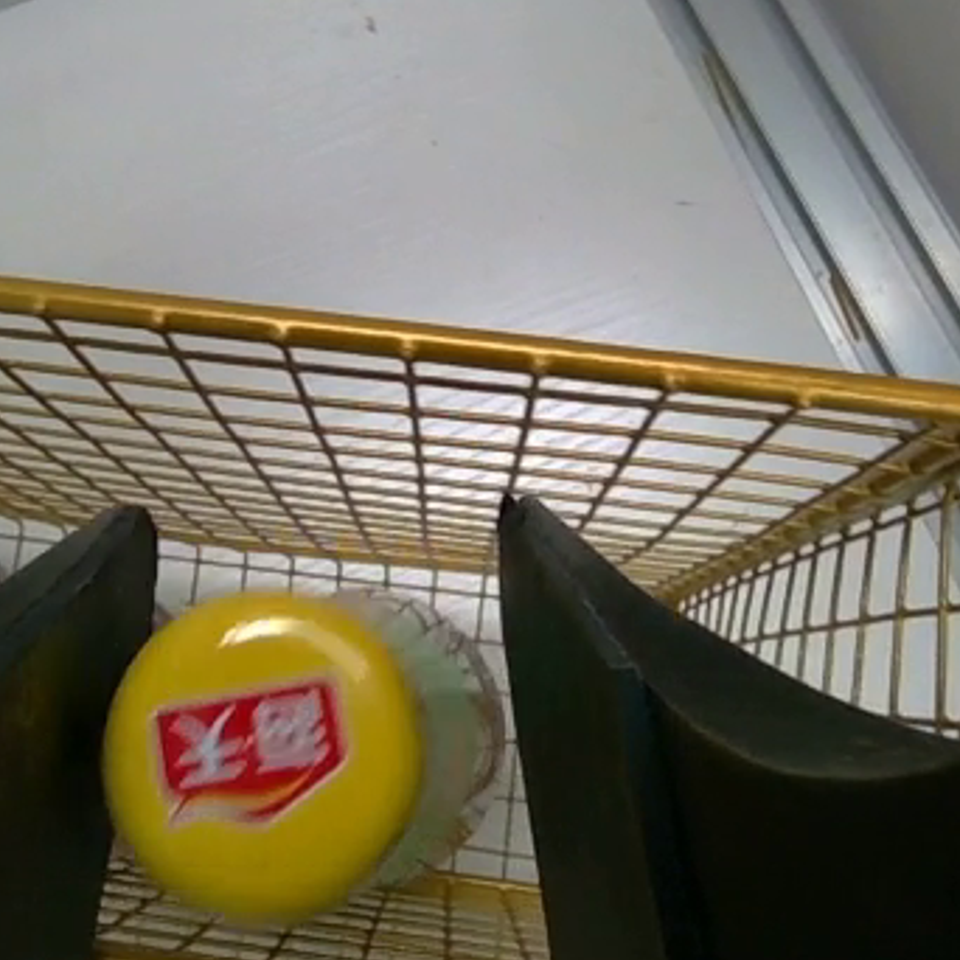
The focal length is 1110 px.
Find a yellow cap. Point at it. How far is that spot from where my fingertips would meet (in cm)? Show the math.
Where the fingertips would meet: at (325, 525), depth ≈ 14.9 cm
Yellow cap: at (262, 745), depth ≈ 11.0 cm
Ahead = object depth - fingertip depth = 11.0 - 14.9 = -3.9 cm
Right of the fingertips ≈ -0.5 cm
Down from the fingertips ≈ 1.7 cm
Total distance = √(ahead² + right² + down²) = √((-3.9)² + (-0.5)² + 1.7²) = 4.3 cm
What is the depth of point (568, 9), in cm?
39.7
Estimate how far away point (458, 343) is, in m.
0.113
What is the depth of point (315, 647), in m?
0.113
